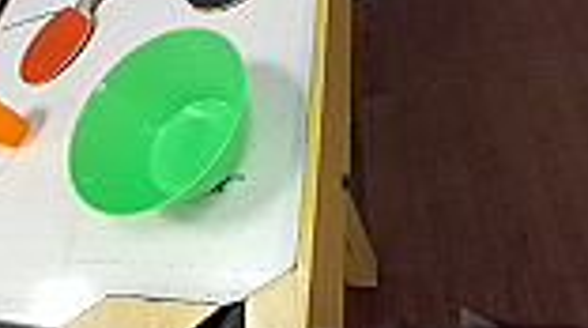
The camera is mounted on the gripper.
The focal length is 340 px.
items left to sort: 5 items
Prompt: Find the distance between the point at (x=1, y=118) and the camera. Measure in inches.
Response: Maybe 20 in.

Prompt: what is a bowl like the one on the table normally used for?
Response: it's normally used for holding or mixing food.

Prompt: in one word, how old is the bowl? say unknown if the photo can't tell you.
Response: unknown

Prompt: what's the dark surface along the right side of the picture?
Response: that's the dark reddish-brown floor beside the table.

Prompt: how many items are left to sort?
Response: there are 5 items left to sort.

